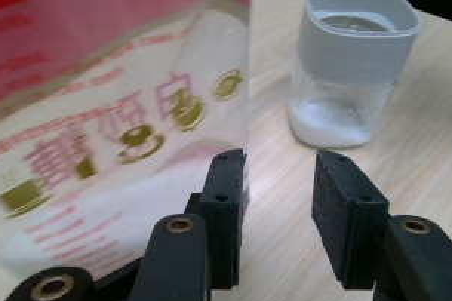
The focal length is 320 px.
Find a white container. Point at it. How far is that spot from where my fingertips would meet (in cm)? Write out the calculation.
Where the fingertips would meet: at (285, 199), depth ≈ 11.4 cm
White container: at (356, 33), depth ≈ 20.0 cm
Forward = object depth − fingertip depth = 20.0 − 11.4 = 8.6 cm
Right of the fingertips ≈ 5.2 cm
Down from the fingertips ≈ -9.8 cm
Total distance = √(forward² + right² + down²) = √(8.6² + 5.2² + (-9.8)²) = 14.0 cm
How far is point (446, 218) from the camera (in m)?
0.24
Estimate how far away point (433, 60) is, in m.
0.38
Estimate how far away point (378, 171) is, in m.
0.27
